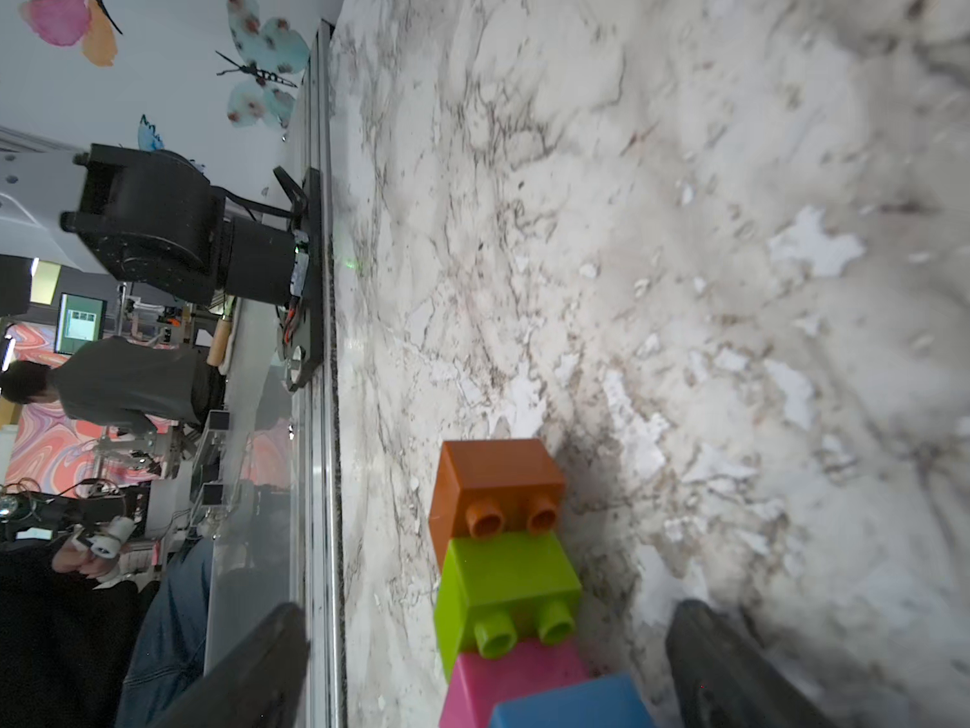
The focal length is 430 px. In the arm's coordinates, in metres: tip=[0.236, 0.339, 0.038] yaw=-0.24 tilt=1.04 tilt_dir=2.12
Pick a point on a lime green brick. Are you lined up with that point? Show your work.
Lime green brick: pixel (507, 596)
Where the gripper would land if lowered straight down: (489, 628)
Gap right in the image ≈ 0.003 m
Gap up in the image ≈ 0.007 m
Image right, in the arm's axes = (cos(yaw), sin(yaw)) = (cos(-0.24), sin(-0.24)) = (0.971, -0.238)
Image up, in the arm's axes = (-sin(yaw), cos(yaw)) = (0.238, 0.971)
Move = gap right * image right + gap up * image up = 0.003 * (0.971, -0.238) + 0.007 * (0.238, 0.971) = (0.005, 0.006) m
Target = tip + move = (0.236, 0.339) + (0.005, 0.006) = (0.241, 0.345) m
Length of the move = sqrt(0.005^2 + 0.006^2) = 0.008 m
Lined up (within 0.02 m)? 0.008 < 0.02, so yes
